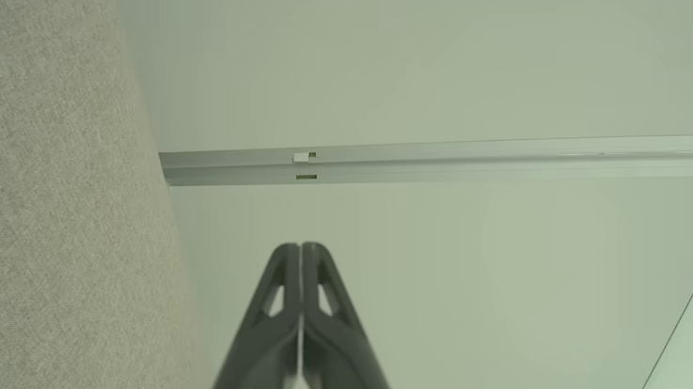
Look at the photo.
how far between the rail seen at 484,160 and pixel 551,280 26.0 cm
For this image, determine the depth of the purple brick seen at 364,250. not in the image
